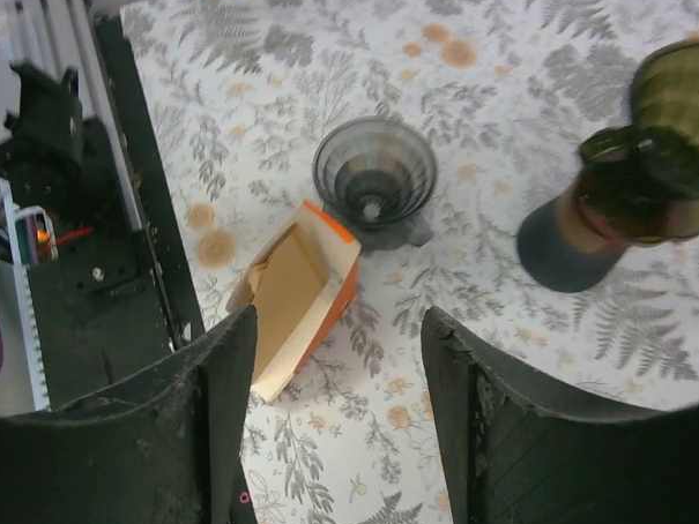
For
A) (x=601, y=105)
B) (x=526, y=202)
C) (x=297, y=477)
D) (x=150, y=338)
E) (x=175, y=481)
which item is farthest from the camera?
(x=601, y=105)

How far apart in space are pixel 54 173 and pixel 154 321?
151 mm

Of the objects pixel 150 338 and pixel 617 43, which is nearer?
pixel 150 338

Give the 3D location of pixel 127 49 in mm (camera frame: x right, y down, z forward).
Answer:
(-266, -255, 536)

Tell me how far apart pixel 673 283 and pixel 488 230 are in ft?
0.592

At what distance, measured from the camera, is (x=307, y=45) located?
532 mm

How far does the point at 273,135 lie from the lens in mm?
490

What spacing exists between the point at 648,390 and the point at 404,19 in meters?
0.477

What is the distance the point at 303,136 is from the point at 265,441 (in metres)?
0.308

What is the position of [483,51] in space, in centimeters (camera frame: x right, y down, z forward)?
(15.7, -24.6, 52.9)

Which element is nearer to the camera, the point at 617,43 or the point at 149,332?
the point at 149,332

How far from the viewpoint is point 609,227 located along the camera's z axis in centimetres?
31.6

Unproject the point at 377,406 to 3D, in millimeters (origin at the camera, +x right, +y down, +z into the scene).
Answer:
(24, 127, 395)

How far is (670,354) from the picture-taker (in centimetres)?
40.9

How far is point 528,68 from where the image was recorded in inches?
20.47

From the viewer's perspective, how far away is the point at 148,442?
0.213 ft

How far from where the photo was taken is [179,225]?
45.2 cm

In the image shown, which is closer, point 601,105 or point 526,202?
point 526,202

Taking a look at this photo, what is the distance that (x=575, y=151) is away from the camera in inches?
18.99

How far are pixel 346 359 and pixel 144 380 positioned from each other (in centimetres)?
32.9

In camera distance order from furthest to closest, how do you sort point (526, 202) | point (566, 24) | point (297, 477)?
point (566, 24) → point (526, 202) → point (297, 477)

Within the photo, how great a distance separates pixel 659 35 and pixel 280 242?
531mm

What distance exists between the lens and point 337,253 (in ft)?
1.028
